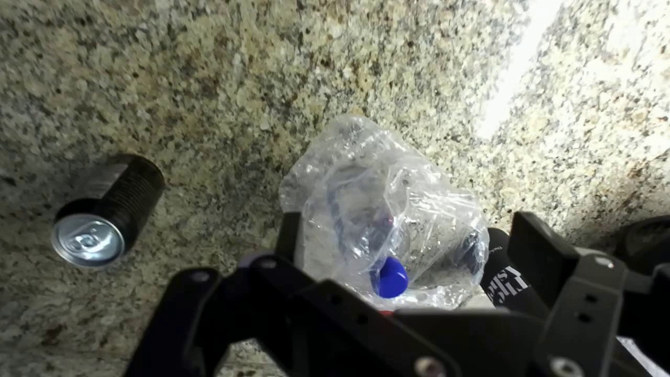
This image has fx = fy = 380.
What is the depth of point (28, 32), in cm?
34.6
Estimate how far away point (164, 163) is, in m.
0.421
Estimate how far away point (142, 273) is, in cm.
48.2
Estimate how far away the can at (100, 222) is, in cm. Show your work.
Physical size ≈ 12.6 cm
Endpoints: (68, 262), (150, 161)
Size in pixels = √((150 − 68)² + (262 − 161)²) = 130 px
Distance = focal length × physical size / size in pixels = 380 × 12.6 / 130 = 36.8 cm
